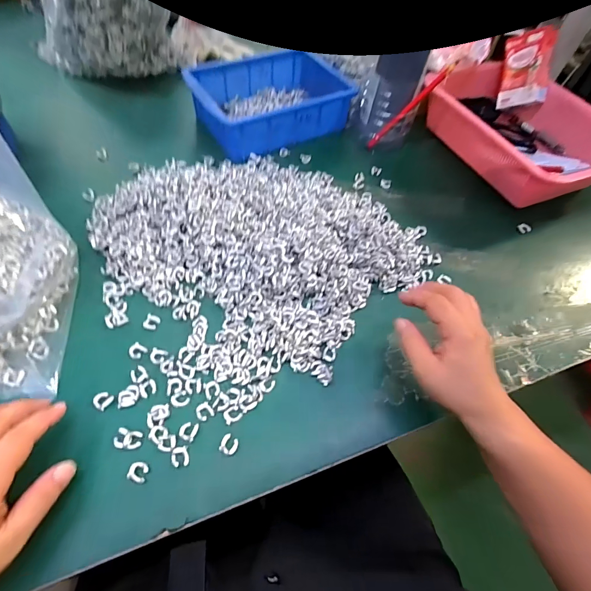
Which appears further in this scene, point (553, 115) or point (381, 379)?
point (553, 115)

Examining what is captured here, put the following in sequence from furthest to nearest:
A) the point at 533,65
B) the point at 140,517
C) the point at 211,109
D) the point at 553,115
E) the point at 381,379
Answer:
the point at 553,115
the point at 533,65
the point at 211,109
the point at 381,379
the point at 140,517

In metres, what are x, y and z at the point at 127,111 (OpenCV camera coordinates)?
(-0.302, -0.331, 0.601)

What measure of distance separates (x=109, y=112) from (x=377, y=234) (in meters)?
0.53

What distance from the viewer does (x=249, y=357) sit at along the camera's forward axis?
1.134 feet

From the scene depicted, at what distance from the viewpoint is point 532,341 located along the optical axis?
1.244 ft

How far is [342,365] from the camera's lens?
0.35 metres

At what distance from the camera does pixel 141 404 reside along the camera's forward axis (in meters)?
0.32

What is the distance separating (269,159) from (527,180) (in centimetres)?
36.6

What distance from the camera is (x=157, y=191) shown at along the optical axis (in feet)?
1.40

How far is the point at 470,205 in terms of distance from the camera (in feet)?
1.66

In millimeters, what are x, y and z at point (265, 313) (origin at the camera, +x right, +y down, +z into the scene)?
(-33, 20, 371)

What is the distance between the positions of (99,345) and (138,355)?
42mm

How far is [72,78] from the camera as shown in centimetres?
63.2

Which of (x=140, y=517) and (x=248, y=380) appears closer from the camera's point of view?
(x=140, y=517)

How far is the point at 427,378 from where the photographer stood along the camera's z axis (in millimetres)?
283

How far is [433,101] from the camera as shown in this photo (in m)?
0.56

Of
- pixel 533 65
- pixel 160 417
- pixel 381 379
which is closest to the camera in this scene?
pixel 160 417

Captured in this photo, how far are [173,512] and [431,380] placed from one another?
0.784 ft

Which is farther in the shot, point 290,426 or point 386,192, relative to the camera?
point 386,192

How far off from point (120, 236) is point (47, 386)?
0.19 meters

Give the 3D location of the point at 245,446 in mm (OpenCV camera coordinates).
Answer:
(-46, 137, 305)

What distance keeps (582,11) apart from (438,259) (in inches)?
17.90
